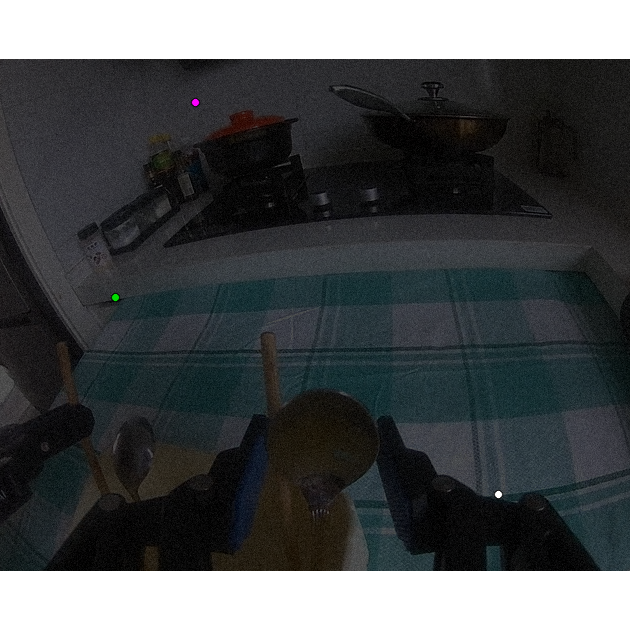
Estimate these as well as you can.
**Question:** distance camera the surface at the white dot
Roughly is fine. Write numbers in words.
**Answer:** Nineteen centimetres.

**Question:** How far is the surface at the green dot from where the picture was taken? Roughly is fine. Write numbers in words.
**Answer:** Fifty-eight centimetres.

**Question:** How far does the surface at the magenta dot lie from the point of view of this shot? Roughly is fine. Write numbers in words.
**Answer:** Eighty centimetres.

